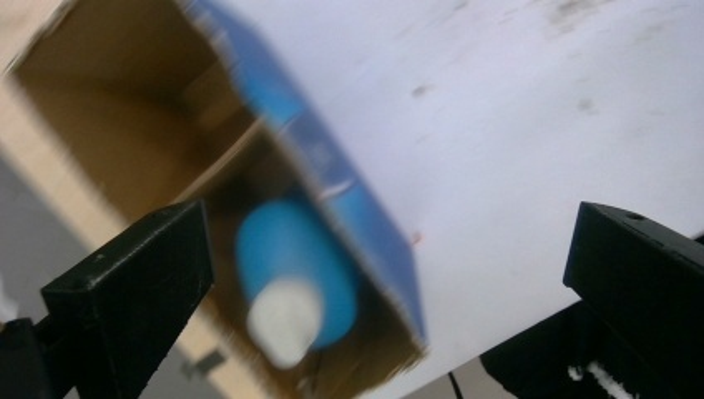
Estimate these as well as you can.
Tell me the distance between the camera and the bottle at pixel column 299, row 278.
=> 174 mm
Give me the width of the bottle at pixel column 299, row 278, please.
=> 56 mm
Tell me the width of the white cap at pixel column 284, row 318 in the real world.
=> 32 mm
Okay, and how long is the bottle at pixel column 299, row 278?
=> 82 mm
